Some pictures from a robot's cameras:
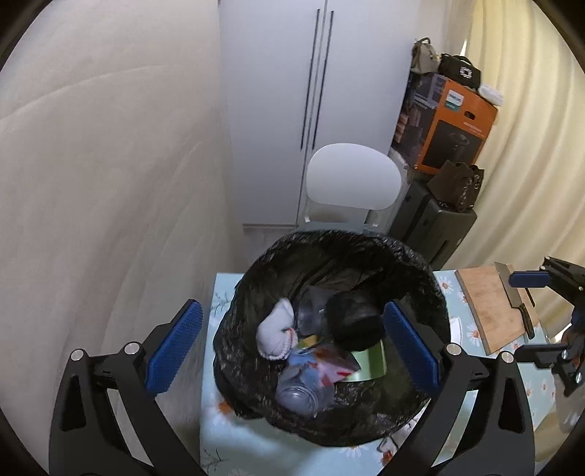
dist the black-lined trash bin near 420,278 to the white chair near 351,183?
27.4 inches
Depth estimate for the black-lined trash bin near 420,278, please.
9.4 inches
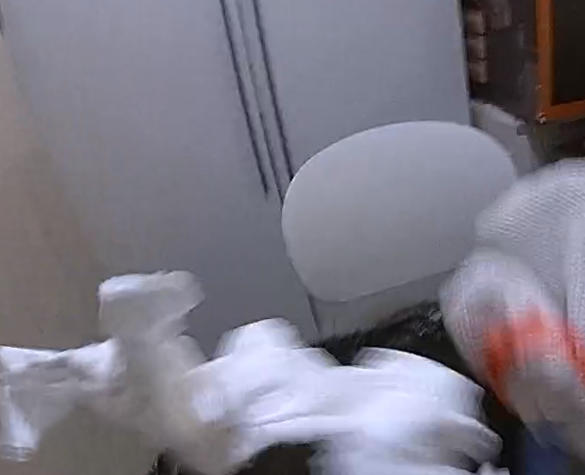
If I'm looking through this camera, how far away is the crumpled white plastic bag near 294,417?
4.2 inches
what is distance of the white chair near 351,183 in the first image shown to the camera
34.4 inches
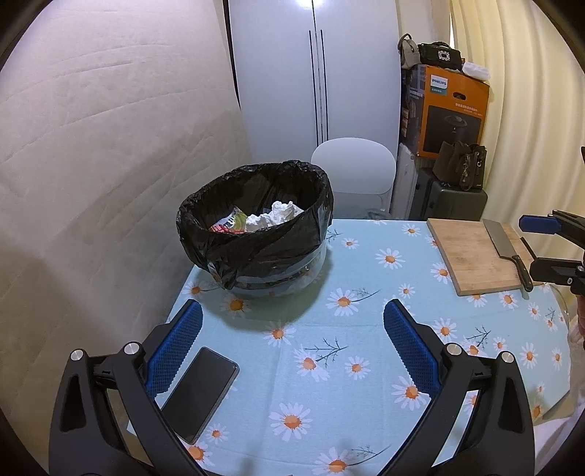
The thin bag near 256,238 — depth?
10.9 inches
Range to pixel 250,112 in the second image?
47.0 inches
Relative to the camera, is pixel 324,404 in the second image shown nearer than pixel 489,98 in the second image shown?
yep
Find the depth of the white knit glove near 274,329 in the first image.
10.9 inches
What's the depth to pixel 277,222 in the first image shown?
61.4 inches
